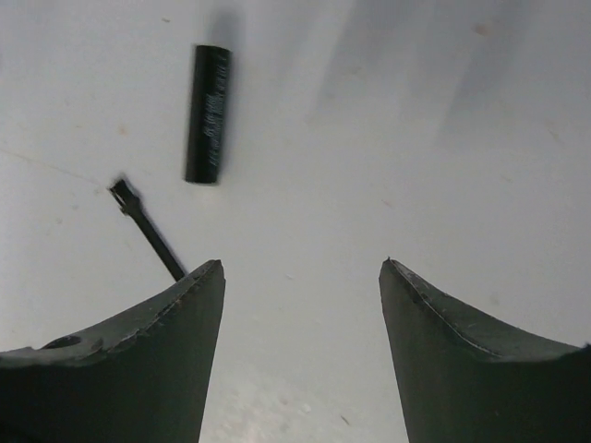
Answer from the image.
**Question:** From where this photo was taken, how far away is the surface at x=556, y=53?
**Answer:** 16.9 cm

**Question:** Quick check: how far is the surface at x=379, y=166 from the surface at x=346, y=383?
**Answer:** 12.1 cm

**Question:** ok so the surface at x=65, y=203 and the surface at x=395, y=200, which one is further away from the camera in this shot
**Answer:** The surface at x=65, y=203

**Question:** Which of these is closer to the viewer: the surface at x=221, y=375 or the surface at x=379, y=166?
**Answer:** The surface at x=379, y=166

